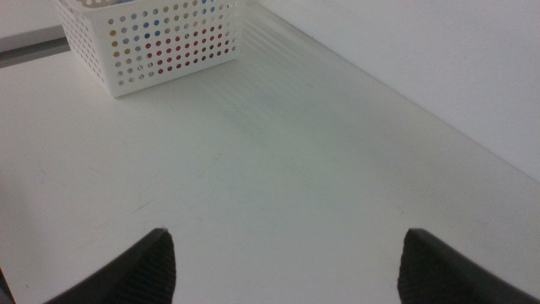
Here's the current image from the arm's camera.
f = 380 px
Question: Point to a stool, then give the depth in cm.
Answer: not visible

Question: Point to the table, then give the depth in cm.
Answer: 278,186, 49.7 cm

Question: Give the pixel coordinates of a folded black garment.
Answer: can't see any folded black garment

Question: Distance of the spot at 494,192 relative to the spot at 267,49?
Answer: ~46.1 cm

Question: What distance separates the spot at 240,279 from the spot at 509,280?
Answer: ~29.8 cm

